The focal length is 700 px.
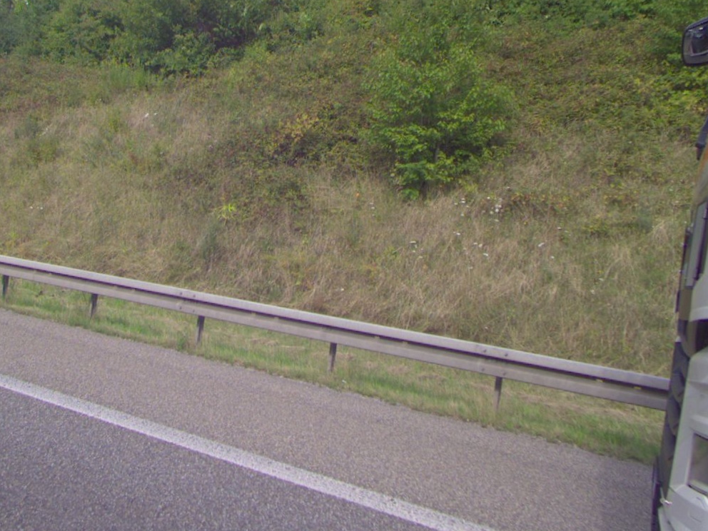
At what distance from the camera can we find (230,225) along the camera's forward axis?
15791mm

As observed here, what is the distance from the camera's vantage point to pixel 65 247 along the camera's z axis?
1489cm

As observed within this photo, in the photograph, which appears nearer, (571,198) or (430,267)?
(430,267)

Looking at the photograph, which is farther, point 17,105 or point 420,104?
point 17,105

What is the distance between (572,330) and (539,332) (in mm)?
532

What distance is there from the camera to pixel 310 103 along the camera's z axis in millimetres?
20682

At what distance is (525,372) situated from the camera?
7829 millimetres

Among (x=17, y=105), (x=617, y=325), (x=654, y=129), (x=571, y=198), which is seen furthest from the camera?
(x=17, y=105)

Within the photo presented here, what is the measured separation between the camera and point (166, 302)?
949 centimetres

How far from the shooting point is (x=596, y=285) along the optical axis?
42.3 feet

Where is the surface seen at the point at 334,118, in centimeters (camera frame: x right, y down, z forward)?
(-56, -379, 1903)

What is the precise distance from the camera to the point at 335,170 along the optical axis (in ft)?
56.6

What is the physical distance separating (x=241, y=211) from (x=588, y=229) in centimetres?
700

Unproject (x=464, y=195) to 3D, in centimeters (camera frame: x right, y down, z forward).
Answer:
(233, -145, 1574)

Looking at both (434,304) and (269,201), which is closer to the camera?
(434,304)

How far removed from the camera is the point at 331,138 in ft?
58.9

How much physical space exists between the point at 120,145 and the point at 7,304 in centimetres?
1064

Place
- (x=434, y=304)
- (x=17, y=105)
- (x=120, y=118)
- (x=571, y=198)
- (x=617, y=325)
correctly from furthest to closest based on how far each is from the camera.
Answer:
(x=17, y=105)
(x=120, y=118)
(x=571, y=198)
(x=434, y=304)
(x=617, y=325)

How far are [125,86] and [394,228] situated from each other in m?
15.4

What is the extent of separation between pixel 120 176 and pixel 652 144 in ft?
42.1

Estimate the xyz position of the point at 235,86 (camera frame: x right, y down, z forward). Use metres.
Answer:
(-4.02, -5.85, 23.39)

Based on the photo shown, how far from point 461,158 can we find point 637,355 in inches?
269

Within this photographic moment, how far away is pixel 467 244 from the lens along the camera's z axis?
13921mm
